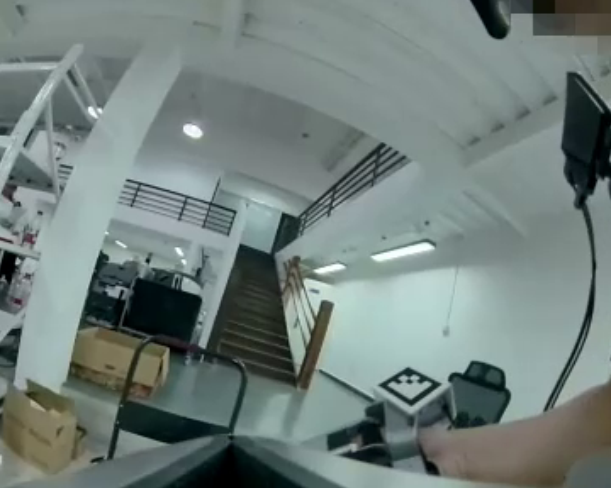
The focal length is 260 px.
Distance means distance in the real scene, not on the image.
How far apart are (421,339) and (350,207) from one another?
207.7 centimetres

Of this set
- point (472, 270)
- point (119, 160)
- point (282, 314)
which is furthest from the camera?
point (282, 314)

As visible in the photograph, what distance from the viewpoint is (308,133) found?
6307 mm

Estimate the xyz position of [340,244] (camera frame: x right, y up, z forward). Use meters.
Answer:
(0.603, -0.008, 4.625)

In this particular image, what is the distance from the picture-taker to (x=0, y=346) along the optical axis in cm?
79.3

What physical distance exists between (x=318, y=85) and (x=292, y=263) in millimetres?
3957

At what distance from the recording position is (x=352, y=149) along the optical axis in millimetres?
6426

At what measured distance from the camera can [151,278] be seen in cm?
296.0

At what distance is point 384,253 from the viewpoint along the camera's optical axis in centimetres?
383.4

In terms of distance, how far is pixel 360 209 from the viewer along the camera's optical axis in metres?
3.633

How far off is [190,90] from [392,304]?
5968 mm

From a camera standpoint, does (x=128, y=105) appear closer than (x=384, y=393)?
No

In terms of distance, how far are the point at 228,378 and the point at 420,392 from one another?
8.697 ft

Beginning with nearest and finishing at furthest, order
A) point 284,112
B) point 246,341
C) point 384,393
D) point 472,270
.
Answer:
point 384,393 < point 472,270 < point 246,341 < point 284,112

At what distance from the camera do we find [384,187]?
10.483ft

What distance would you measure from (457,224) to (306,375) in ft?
8.953

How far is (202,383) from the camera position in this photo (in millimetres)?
1901

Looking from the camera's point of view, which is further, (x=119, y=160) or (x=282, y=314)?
(x=282, y=314)

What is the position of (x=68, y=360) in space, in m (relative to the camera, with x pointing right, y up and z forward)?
(-1.340, -0.607, 0.955)

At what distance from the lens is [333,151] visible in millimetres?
6757

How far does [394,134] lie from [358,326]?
3.513m

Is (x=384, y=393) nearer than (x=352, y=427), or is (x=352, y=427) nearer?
(x=352, y=427)

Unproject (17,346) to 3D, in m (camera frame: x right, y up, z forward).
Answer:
(-1.797, -0.542, 0.883)
